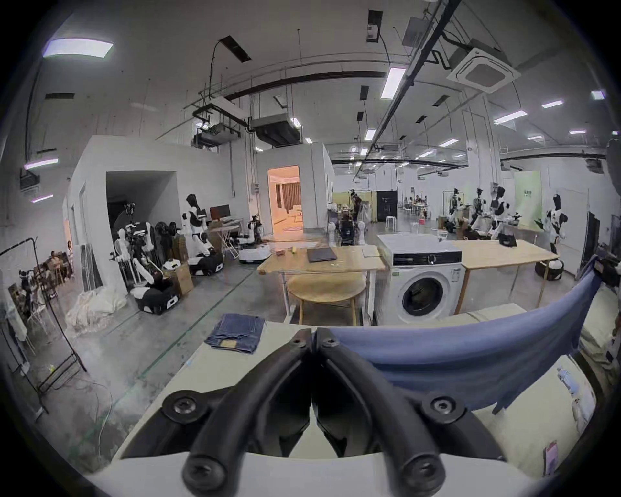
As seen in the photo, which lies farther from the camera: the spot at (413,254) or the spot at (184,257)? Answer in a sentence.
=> I think the spot at (184,257).
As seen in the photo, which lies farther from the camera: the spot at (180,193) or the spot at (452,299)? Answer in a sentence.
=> I think the spot at (180,193).
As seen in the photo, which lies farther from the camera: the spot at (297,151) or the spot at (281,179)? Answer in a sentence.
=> I think the spot at (281,179).
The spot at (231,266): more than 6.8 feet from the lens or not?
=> yes
